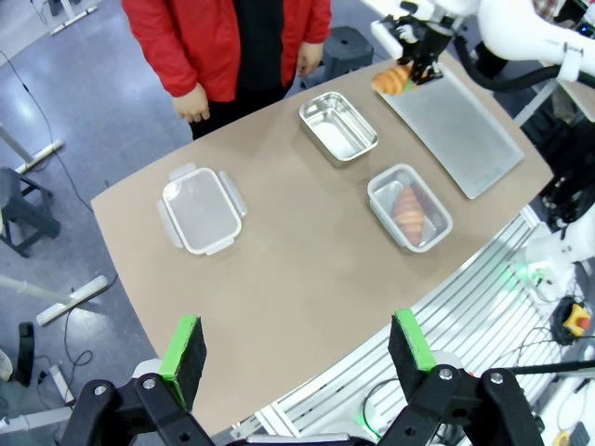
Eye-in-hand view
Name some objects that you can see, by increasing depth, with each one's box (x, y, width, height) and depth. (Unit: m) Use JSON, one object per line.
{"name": "clear plastic lid", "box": [163, 168, 79, 87], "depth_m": 0.722}
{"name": "silver metal container", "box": [368, 164, 85, 89], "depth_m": 0.771}
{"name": "silver metal container", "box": [299, 92, 78, 75], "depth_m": 0.821}
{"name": "gray rectangular tray", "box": [380, 67, 144, 132], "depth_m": 0.871}
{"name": "gray plastic stool", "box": [0, 167, 60, 90], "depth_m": 1.218}
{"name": "gray plastic stool", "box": [323, 26, 51, 56], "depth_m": 1.578}

